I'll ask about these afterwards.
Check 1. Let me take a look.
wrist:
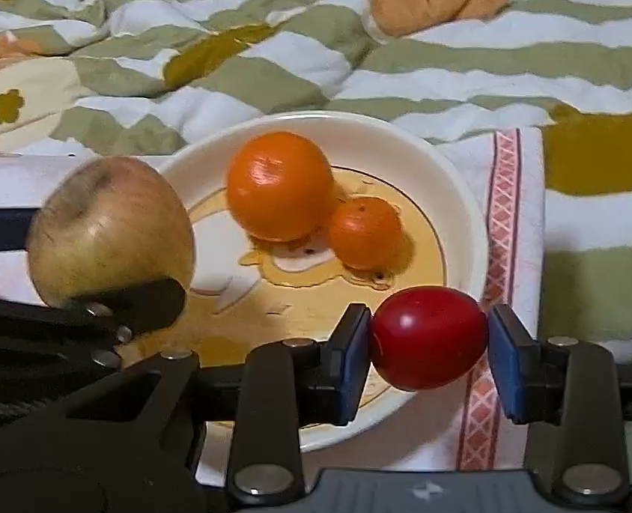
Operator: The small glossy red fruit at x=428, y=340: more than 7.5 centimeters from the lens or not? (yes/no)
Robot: yes
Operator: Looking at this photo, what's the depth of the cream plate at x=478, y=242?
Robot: 24.2 centimeters
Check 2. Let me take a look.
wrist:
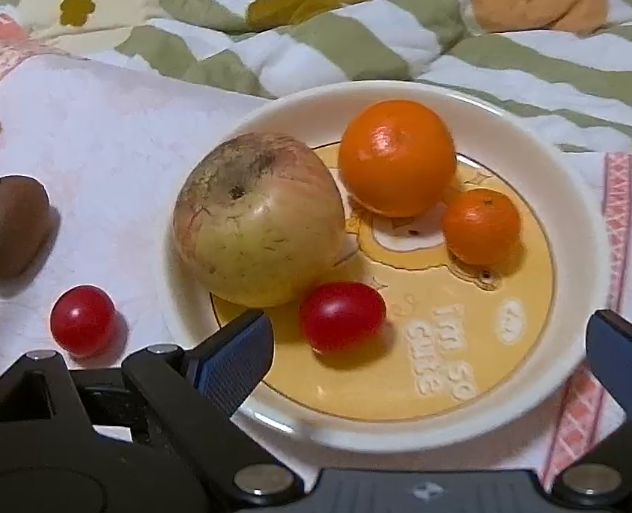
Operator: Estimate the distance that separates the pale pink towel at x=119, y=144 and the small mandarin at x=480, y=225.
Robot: 22.7 centimeters
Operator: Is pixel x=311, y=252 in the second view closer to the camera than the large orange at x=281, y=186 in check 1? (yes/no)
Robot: yes
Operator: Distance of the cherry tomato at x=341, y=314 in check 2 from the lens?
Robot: 21.8 centimeters
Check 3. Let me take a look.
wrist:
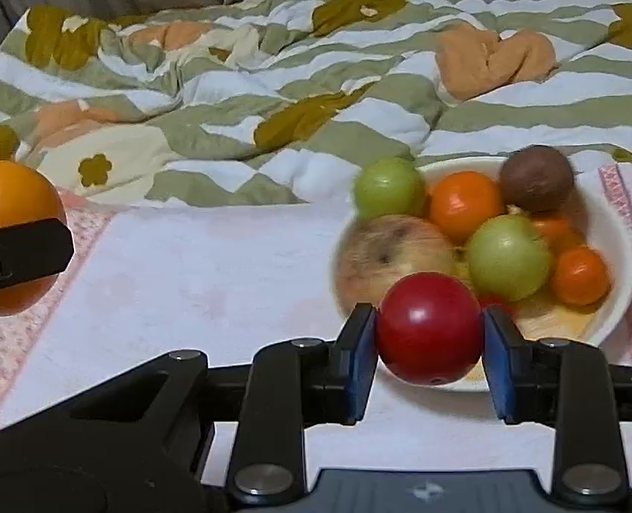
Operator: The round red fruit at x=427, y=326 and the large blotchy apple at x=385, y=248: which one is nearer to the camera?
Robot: the round red fruit
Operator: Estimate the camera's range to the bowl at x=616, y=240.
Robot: 32.7 centimeters
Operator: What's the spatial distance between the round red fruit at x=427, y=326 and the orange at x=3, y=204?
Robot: 14.9 centimeters
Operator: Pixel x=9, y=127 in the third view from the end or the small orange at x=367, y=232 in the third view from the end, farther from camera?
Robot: pixel x=9, y=127 in the third view from the end
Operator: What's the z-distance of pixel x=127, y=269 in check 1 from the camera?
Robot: 19.6 centimeters
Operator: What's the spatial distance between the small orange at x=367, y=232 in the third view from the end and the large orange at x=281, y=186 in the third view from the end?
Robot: 4.9 centimeters
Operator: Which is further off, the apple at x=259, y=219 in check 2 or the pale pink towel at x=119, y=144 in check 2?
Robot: the pale pink towel
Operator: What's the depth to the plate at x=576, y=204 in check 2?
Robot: 24.2 centimeters
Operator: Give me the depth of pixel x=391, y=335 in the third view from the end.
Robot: 13.6 centimeters
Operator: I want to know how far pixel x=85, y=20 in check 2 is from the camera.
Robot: 78.0 centimeters
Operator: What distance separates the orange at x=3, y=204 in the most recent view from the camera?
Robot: 17.6 centimeters
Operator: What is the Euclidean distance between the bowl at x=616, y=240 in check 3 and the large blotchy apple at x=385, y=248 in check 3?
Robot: 15.4 centimeters
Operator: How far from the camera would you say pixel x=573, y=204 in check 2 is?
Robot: 24.3 centimeters
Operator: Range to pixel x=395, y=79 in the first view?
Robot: 70.4 centimeters
